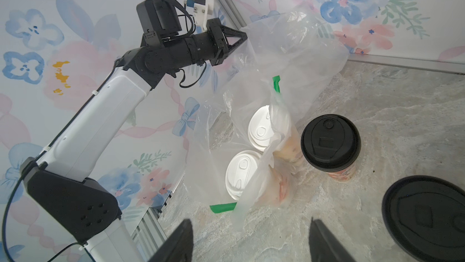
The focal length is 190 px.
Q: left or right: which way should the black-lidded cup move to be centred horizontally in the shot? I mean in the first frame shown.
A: Left.
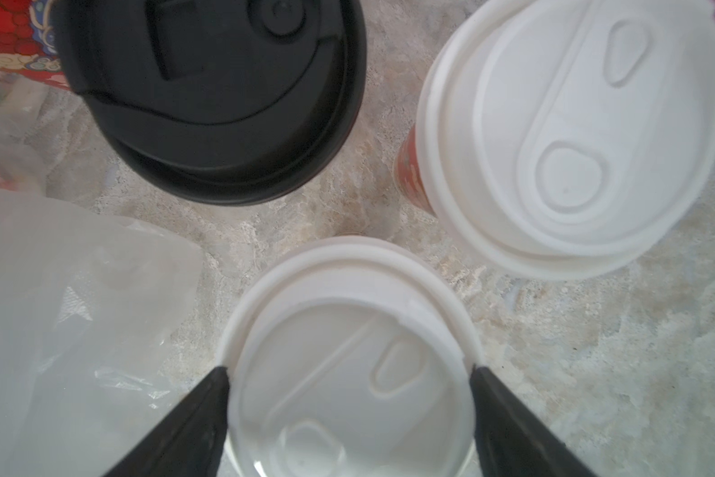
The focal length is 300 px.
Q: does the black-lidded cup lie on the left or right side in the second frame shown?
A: Left.
